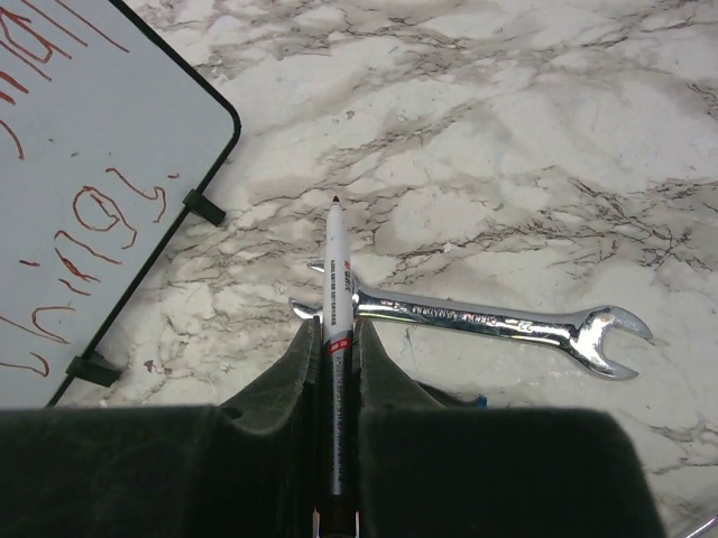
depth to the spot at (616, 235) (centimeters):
28
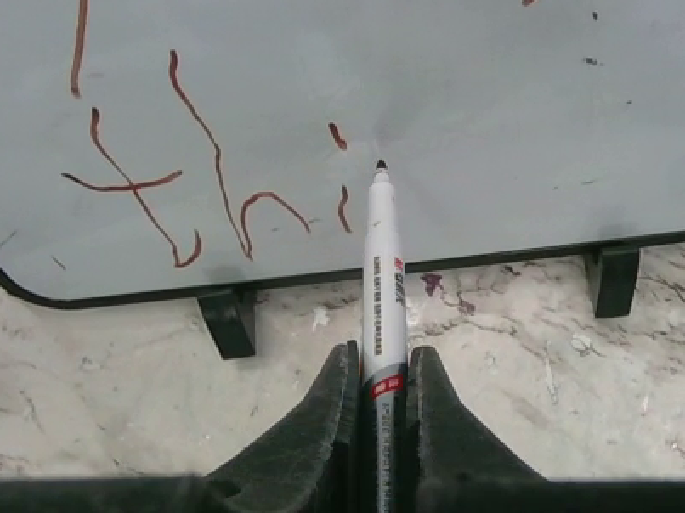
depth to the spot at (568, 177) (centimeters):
19
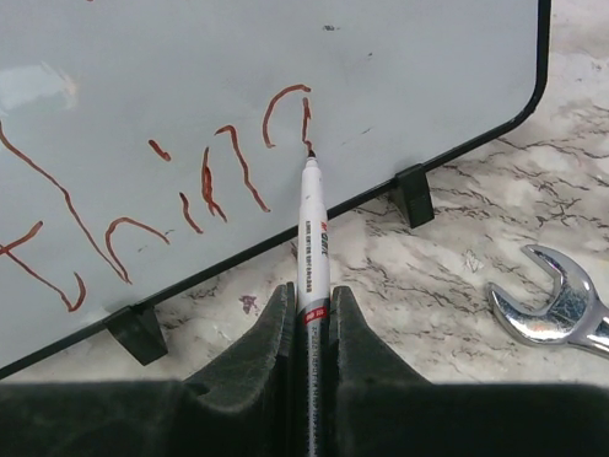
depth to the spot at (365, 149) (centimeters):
20
